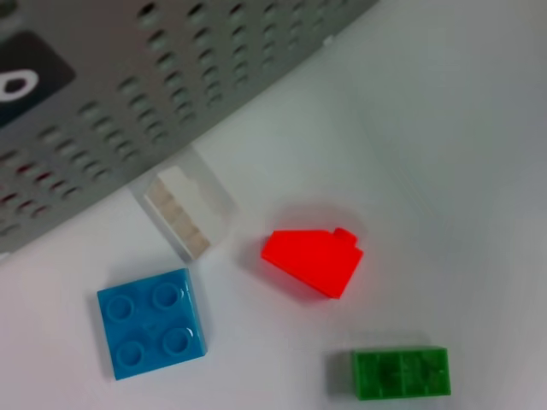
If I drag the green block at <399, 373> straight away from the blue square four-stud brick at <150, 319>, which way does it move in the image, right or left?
Right.

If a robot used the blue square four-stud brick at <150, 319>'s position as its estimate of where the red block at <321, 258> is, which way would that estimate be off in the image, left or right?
Left.

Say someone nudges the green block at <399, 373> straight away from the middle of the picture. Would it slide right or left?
Right.

